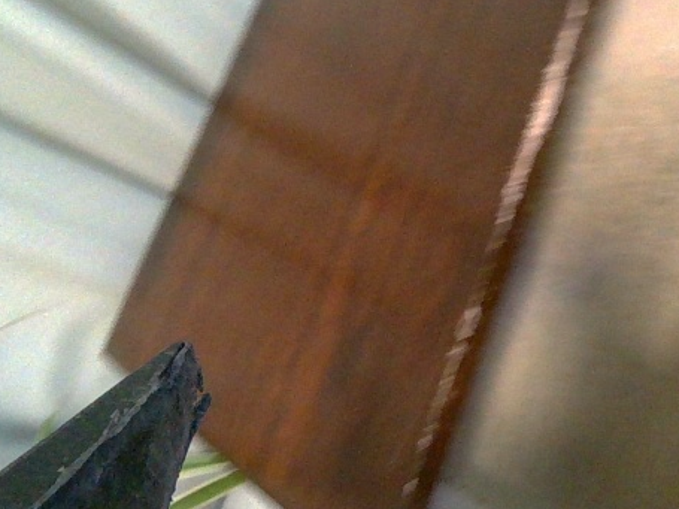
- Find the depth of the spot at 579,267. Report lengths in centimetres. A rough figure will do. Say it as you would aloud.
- Twenty-five centimetres
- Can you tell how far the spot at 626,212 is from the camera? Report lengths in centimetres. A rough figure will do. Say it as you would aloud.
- Twenty-five centimetres
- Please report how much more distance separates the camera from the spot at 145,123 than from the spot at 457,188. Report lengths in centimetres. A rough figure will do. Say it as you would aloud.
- Twenty-two centimetres
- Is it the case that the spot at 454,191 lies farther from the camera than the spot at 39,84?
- Nope
